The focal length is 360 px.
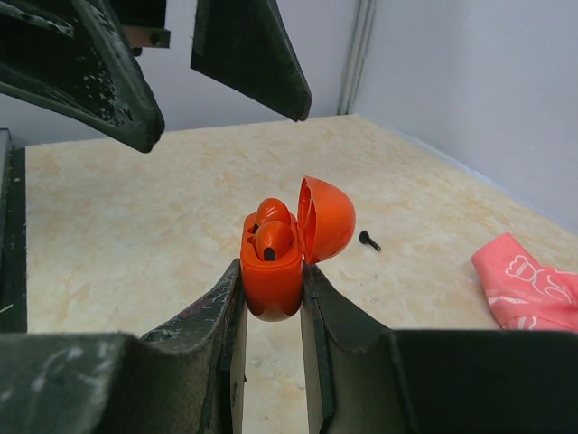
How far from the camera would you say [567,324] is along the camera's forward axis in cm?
32.3

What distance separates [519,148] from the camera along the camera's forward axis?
59.9 centimetres

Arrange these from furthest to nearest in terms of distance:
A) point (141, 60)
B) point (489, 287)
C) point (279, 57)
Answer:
1. point (141, 60)
2. point (489, 287)
3. point (279, 57)

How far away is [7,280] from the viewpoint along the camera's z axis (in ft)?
1.15

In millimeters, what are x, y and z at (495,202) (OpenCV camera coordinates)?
(351, -30, 596)

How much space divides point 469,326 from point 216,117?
635 mm

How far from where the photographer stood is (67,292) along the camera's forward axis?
1.116ft

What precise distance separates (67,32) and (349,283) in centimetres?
34.9

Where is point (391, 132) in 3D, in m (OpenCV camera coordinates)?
(0.236, -0.201, 0.813)

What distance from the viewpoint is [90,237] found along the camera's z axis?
409mm

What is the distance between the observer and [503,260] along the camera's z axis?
38.6cm

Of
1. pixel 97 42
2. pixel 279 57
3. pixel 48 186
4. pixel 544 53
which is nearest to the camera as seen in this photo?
pixel 97 42

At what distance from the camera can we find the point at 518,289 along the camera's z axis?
1.185 feet

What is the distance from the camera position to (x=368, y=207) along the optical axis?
53.2 cm

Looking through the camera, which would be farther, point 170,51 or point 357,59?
point 357,59

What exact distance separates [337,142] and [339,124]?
0.11 meters

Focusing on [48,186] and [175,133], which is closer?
[48,186]

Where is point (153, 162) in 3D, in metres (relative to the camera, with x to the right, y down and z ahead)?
(-0.219, -0.093, 0.572)

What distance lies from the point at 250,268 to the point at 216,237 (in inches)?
13.18

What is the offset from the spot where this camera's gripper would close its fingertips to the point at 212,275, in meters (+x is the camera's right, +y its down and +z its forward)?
(-0.078, 0.039, 0.233)

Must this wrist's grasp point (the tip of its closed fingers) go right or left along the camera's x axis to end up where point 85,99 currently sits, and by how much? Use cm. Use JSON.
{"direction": "left", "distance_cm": 5.5}

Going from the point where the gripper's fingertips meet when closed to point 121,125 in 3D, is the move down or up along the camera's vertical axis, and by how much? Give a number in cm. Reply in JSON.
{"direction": "up", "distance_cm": 4.7}

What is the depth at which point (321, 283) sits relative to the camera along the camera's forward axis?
116 millimetres

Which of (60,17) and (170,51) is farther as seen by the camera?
(170,51)

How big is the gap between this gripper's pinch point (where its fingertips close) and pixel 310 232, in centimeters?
3.8

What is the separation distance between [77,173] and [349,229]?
0.53 meters

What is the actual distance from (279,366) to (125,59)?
0.27 meters
